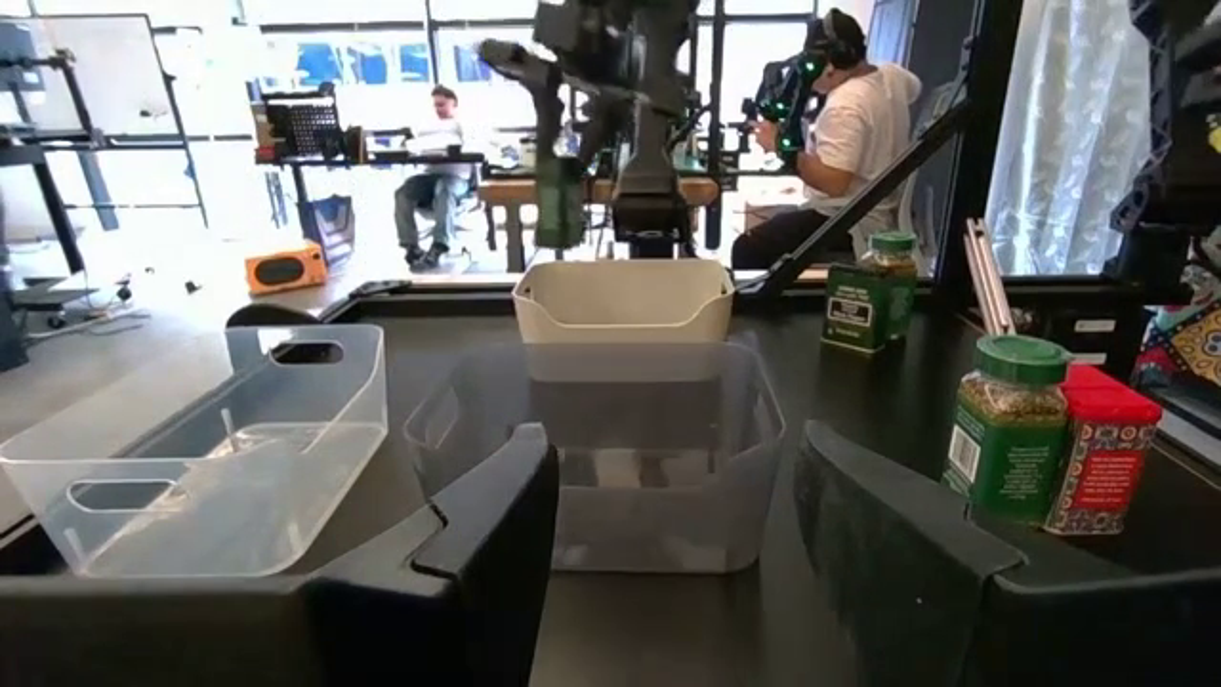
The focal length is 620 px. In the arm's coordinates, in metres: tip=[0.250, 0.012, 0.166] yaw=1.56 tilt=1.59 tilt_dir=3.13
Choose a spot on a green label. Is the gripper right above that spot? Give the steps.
Green label: at (1002, 464)
Where the gripper would land: below the picture
Error right in the picture ≈ 0.215 m
Error up in the picture ≈ 0.224 m
Picture right, in the arm's axes = (cos(yaw), sin(yaw)) = (cos(1.56), sin(1.56)) = (0.011, 1.000)
Picture up, in the arm's axes = (-sin(yaw), cos(yaw)) = (-1.000, 0.011)
Move = error right · picture right + error up · picture up = 0.215 · (0.011, 1.000) + 0.224 · (-1.000, 0.011) = (-0.222, 0.217) m
New position = tip + move = (0.250, 0.012) + (-0.222, 0.217) = (0.028, 0.229) m
Length of the move = √((-0.222)² + 0.217²) = 0.310 m
Lined up (within 0.02 m)? 0.310 ≥ 0.02, so no
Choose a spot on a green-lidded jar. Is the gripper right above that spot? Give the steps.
Green-lidded jar: at (1012, 416)
Where the gripper would land: below the picture
Error right in the picture ≈ 0.215 m
Error up in the picture ≈ 0.224 m
Picture right, in the arm's axes = (cos(yaw), sin(yaw)) = (cos(1.56), sin(1.56)) = (0.011, 1.000)
Picture up, in the arm's axes = (-sin(yaw), cos(yaw)) = (-1.000, 0.011)
Move = error right · picture right + error up · picture up = 0.215 · (0.011, 1.000) + 0.224 · (-1.000, 0.011) = (-0.222, 0.217) m
New position = tip + move = (0.250, 0.012) + (-0.222, 0.217) = (0.028, 0.229) m
Length of the move = √((-0.222)² + 0.217²) = 0.310 m
Lined up (within 0.02 m)? 0.310 ≥ 0.02, so no
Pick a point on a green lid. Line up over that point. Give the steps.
Green lid: at (1015, 359)
Where the gripper would land: below the picture
Error right in the picture ≈ 0.215 m
Error up in the picture ≈ 0.231 m
Picture right, in the arm's axes = (cos(yaw), sin(yaw)) = (cos(1.56), sin(1.56)) = (0.011, 1.000)
Picture up, in the arm's axes = (-sin(yaw), cos(yaw)) = (-1.000, 0.011)
Move = error right · picture right + error up · picture up = 0.215 · (0.011, 1.000) + 0.231 · (-1.000, 0.011) = (-0.229, 0.218) m
New position = tip + move = (0.250, 0.012) + (-0.229, 0.218) = (0.021, 0.230) m
Length of the move = √((-0.229)² + 0.218²) = 0.316 m
Already lined up (within 0.02 m)? 0.316 ≥ 0.02, so no
